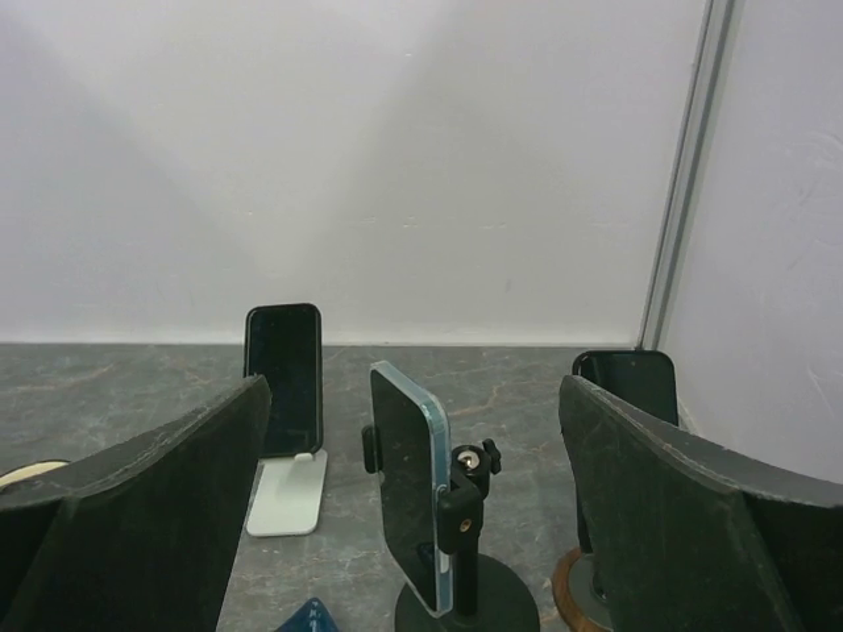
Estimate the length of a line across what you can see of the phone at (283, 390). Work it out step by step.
True size ≈ 14.6 cm
Edges: (283, 306), (283, 456)
Size in pixels = 456 − 306 = 150 px
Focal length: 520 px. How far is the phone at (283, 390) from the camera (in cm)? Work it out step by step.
Distance = focal length × true size / size in pixels = 520 × 14.6 / 150 = 50.6 cm
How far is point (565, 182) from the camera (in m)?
0.688
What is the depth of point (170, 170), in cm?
70.4
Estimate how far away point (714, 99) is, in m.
0.606
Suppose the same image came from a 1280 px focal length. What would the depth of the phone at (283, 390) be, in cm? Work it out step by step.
Distance = focal length × true size / size in pixels = 1280 × 14.6 / 150 = 124.6 cm
